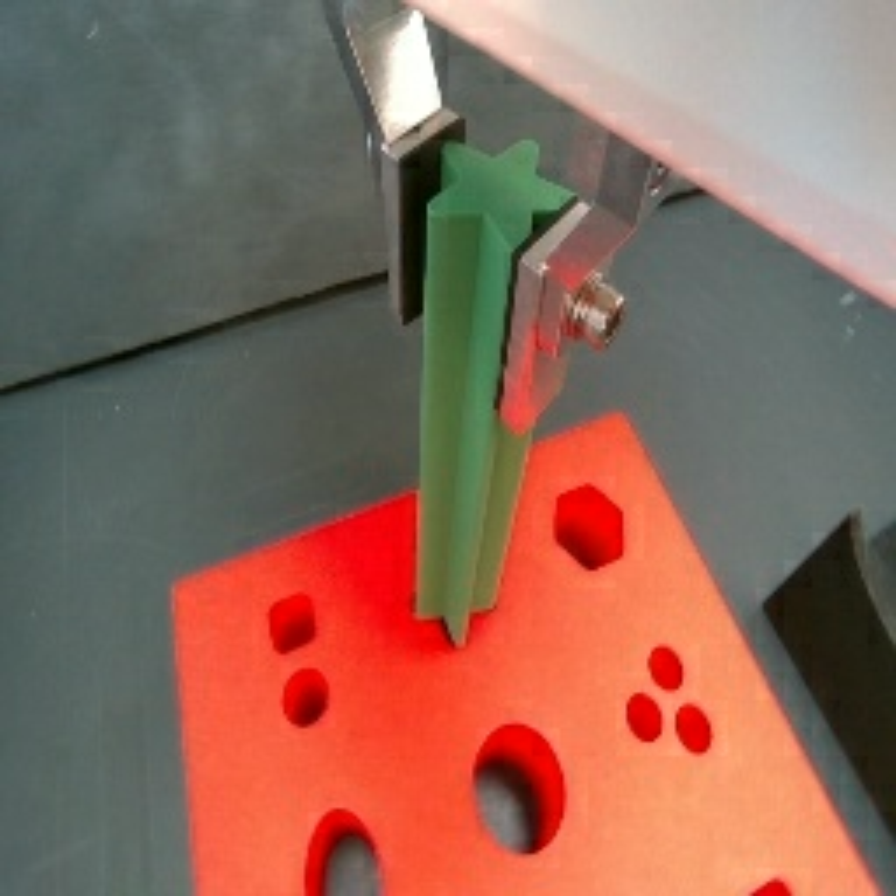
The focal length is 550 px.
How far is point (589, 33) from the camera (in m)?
0.074
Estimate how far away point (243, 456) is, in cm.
32.8
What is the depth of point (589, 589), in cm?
24.6
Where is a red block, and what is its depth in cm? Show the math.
Location: (656, 750)
Edge pixels: (180, 656), (750, 656)
Apparent size = 750 − 180 = 570 px
Real size ≈ 24.1 cm
Distance from the camera = focal length × real size ÷ apparent size = 550 × 24.1 ÷ 570 = 23.3 cm
